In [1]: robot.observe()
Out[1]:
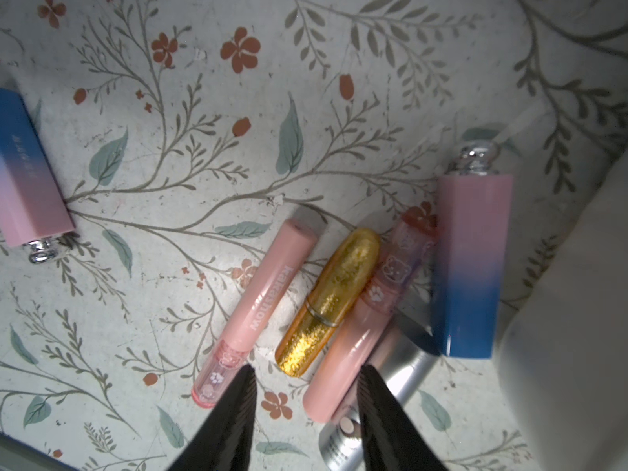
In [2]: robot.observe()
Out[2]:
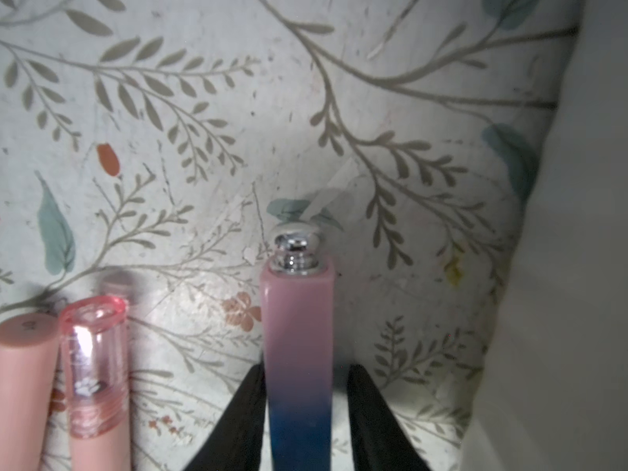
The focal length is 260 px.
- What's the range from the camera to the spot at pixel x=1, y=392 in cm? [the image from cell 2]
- 8.6 centimetres.
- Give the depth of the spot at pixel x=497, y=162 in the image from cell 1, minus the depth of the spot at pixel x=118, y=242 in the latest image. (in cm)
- 2.5 centimetres.
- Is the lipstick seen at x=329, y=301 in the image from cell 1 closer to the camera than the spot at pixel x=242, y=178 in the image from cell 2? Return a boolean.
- False
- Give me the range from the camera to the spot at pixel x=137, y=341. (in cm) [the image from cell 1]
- 15.6 centimetres.
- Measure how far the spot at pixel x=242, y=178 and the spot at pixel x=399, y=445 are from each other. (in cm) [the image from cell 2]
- 7.7 centimetres.
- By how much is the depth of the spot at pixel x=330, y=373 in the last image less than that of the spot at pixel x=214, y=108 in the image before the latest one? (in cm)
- 4.3 centimetres.
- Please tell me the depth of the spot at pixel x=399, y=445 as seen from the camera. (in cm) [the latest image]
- 6.2 centimetres.
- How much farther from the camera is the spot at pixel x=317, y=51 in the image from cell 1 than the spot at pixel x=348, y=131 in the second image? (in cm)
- 3.3 centimetres.
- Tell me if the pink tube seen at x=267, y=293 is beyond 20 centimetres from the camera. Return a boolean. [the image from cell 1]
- False
